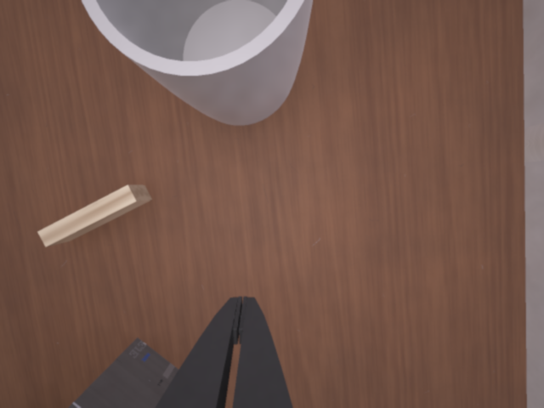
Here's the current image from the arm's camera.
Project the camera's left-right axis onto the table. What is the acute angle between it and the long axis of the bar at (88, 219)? About 25°.
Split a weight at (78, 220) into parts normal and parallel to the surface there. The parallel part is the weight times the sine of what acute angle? About 0°.
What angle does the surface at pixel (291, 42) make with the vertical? About 1°.
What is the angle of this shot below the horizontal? About 84°.
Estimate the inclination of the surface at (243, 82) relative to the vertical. About 1°.
